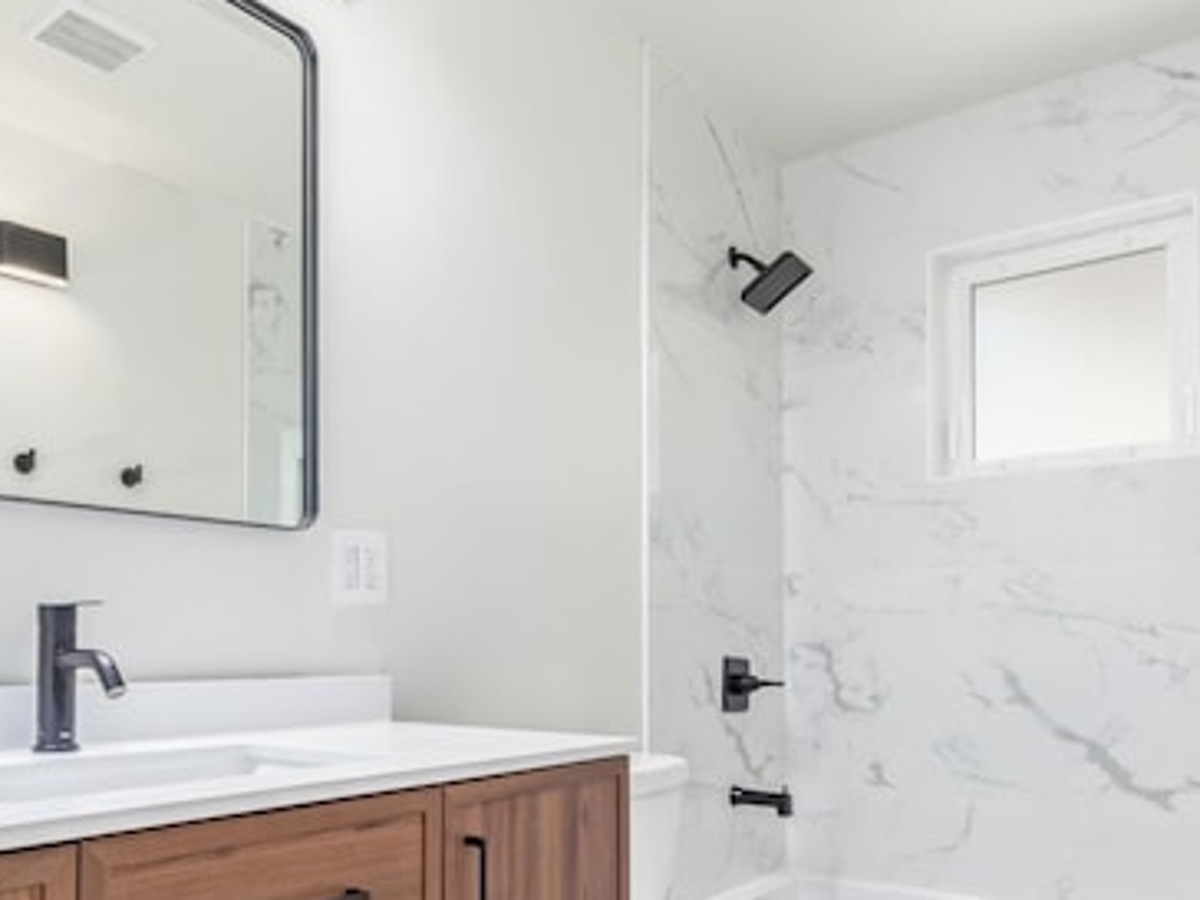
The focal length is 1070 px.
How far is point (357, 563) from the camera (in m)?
1.71
